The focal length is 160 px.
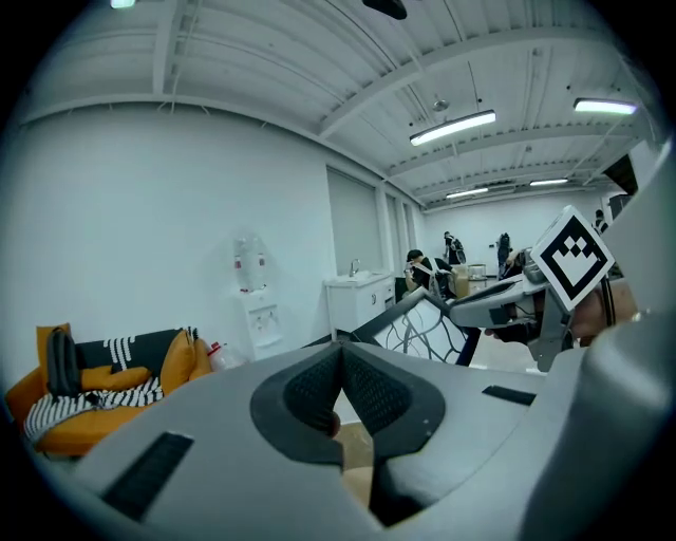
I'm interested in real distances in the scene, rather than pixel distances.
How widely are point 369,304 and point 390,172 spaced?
9.257 ft

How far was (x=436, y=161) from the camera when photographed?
7.816 feet

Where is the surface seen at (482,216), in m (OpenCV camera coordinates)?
(4.634, -1.665, 4.006)

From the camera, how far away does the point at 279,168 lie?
5.152 ft

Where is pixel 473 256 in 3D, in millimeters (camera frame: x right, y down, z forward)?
(4441, -369, 4340)

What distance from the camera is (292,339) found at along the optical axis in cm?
164.0

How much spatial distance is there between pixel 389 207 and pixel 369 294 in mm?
2765

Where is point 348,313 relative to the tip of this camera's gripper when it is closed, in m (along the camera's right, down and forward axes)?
(0.098, 0.483, 1.707)

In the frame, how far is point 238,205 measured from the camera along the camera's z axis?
1.281 m

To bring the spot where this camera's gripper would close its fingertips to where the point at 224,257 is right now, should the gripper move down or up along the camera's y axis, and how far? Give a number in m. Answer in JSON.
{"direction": "up", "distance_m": 0.141}

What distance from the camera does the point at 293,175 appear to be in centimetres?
169.6

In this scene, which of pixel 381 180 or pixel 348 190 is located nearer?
pixel 348 190

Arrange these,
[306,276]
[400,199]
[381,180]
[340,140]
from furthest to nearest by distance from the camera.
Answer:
[400,199], [381,180], [340,140], [306,276]

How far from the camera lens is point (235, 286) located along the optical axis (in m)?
1.260

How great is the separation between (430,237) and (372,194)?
319.3cm

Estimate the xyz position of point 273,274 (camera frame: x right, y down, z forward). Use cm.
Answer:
(-66.0, 6.8, 152.9)

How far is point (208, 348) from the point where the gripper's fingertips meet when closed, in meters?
1.544

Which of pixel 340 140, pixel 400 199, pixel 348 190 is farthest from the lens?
pixel 400 199

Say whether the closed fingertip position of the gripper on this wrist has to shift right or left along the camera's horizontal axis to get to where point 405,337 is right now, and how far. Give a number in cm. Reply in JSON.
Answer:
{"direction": "right", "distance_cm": 7.0}

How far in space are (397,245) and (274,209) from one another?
128.18 inches

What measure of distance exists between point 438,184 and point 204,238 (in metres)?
5.152

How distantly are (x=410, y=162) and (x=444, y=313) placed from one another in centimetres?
355.6

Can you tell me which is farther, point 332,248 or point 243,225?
point 332,248

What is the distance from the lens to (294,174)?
170.8 cm

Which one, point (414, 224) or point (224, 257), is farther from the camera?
point (414, 224)

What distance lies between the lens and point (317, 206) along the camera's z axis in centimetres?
195.4

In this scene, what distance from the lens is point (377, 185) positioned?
3.162 m
